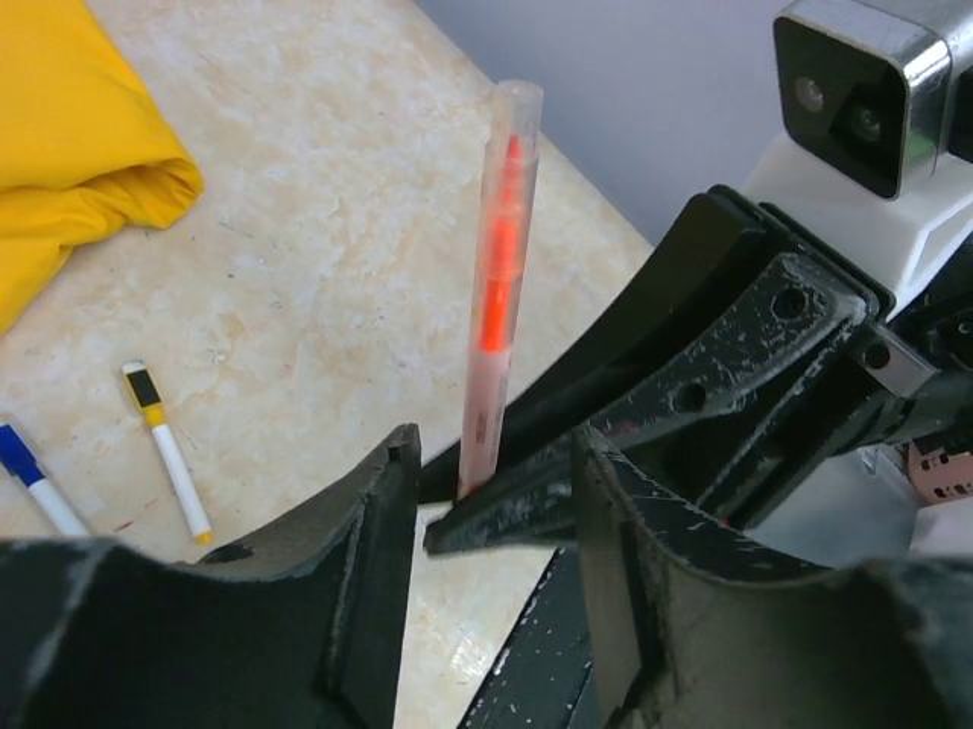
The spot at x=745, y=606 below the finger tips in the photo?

yes

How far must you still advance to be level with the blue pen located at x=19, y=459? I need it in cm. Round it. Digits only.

7

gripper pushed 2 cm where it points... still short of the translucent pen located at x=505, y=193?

no

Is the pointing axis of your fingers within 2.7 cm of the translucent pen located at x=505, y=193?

no

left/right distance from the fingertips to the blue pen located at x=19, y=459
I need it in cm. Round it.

24 left

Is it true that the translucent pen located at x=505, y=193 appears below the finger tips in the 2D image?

no

